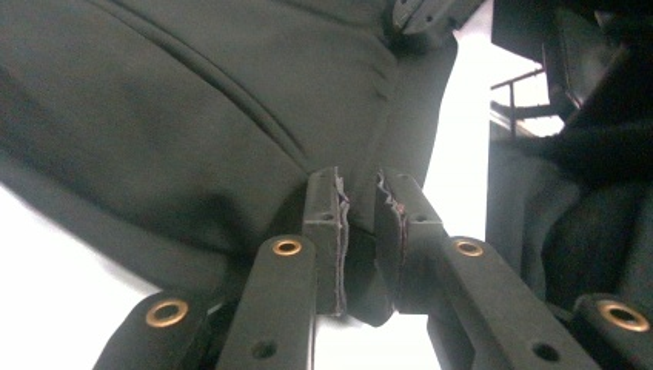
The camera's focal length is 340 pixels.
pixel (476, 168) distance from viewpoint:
17 cm
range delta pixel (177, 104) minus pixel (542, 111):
-100 cm
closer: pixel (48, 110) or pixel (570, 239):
pixel (48, 110)
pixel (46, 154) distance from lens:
9 cm
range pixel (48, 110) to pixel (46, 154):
3 cm
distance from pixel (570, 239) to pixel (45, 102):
25 cm
